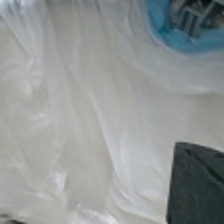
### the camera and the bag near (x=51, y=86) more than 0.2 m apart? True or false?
True

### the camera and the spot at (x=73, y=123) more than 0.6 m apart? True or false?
False

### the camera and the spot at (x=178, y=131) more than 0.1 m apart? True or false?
True

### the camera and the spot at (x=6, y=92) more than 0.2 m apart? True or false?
True

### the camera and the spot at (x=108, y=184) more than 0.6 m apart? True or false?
False

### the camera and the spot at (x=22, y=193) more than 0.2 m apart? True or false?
True

